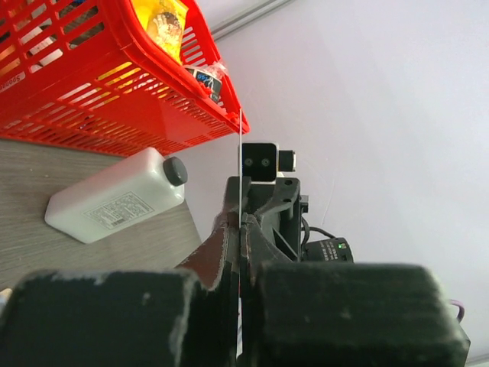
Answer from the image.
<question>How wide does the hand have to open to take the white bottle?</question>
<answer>7.8 centimetres</answer>
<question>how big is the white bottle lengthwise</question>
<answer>18.1 centimetres</answer>
